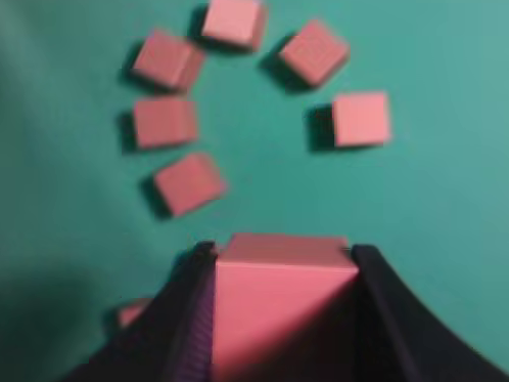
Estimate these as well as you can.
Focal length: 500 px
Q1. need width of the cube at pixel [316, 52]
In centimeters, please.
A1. approx. 3.2 cm

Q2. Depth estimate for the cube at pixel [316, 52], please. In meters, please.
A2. approx. 0.310 m

